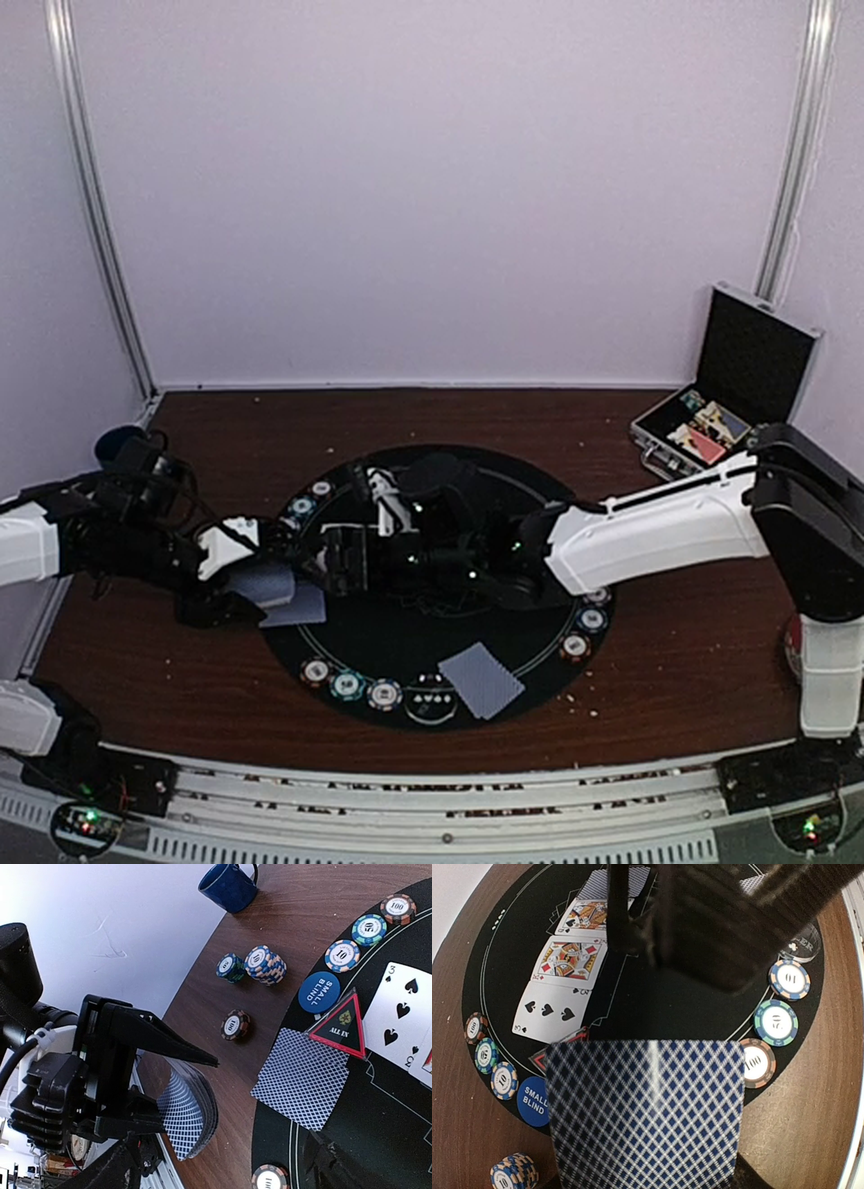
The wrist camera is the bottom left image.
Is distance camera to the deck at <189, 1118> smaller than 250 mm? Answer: yes
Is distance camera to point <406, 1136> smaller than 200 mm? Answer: yes
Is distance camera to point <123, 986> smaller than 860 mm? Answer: yes
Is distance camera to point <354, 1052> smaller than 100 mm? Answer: no
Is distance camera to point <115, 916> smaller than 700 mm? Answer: yes
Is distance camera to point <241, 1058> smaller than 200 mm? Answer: no
